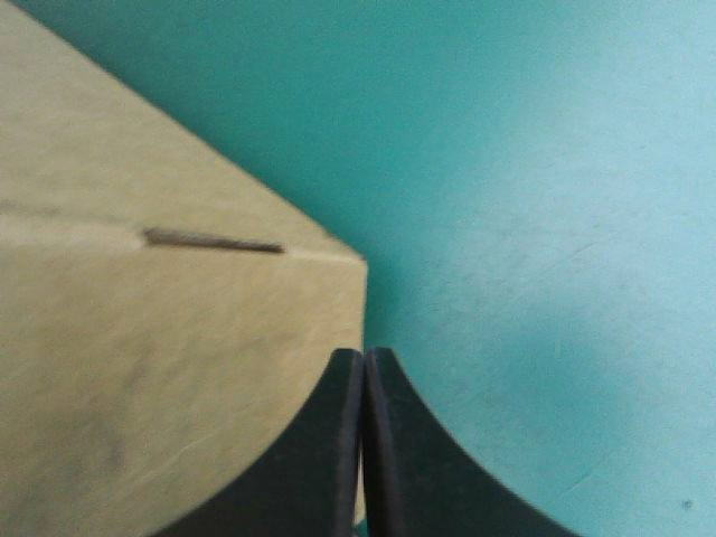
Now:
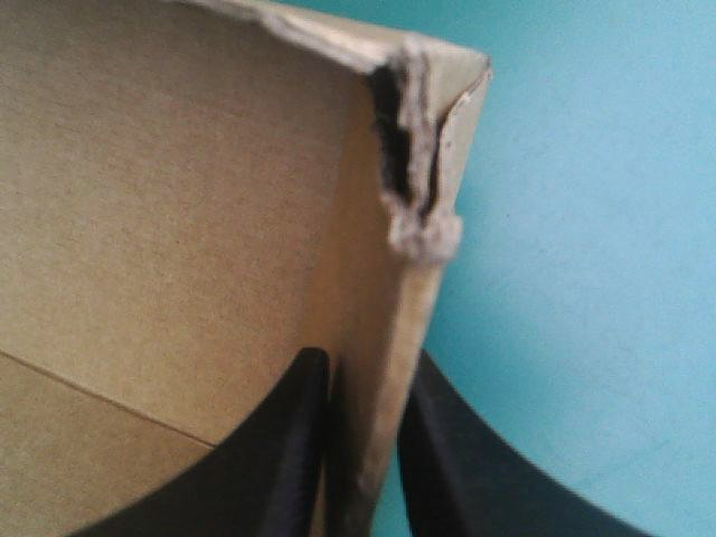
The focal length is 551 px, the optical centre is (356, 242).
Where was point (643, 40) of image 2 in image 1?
out of view
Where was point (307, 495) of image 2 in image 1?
on the gripper
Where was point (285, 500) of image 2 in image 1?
on the gripper
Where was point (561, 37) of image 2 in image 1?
out of view
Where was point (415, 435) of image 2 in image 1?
on the gripper
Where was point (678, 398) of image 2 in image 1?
out of view
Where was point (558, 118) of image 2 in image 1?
[700, 42]
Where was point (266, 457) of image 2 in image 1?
on the gripper
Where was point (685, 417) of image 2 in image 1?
out of view
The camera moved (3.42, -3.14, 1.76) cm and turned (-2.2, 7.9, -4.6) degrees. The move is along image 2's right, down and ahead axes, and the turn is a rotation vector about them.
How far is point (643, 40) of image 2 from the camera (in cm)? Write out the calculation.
Match in image 1: out of view, so can't triangulate
Depth ≈ 23.0 cm
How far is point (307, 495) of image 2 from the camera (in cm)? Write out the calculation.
Match in image 1: it moves with the camera, so can't triangulate
Depth ≈ 9.1 cm
